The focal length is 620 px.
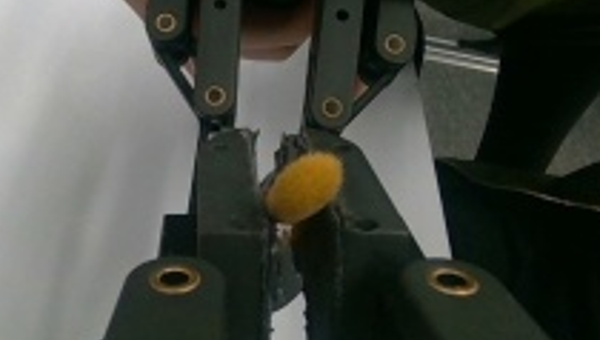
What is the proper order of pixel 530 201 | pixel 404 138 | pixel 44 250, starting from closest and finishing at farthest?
pixel 44 250, pixel 404 138, pixel 530 201

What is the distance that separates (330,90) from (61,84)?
20.2 cm

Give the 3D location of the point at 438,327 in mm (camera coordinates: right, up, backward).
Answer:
(14, -16, -67)

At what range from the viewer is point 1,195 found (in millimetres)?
258

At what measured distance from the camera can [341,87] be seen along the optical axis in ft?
0.50

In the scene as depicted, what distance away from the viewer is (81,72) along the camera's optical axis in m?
0.31

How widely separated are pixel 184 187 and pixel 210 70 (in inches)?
5.68

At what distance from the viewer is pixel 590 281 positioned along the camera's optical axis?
372 millimetres

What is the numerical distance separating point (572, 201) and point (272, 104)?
0.20 metres

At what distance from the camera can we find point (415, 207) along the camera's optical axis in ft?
1.04

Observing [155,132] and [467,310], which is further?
[155,132]

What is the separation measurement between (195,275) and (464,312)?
30mm

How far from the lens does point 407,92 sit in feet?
1.22

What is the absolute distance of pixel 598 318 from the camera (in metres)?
0.35

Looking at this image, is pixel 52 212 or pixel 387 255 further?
pixel 52 212

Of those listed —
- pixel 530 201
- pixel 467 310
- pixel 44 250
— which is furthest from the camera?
pixel 530 201

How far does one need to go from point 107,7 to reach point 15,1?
0.05m

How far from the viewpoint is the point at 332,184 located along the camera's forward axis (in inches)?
3.38

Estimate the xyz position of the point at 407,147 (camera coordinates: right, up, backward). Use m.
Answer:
(0.056, 0.013, -0.342)

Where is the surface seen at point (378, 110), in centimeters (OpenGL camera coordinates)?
(4.3, 3.4, -35.5)

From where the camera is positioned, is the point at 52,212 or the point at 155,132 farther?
the point at 155,132

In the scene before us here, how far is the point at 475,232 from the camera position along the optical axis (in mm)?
437
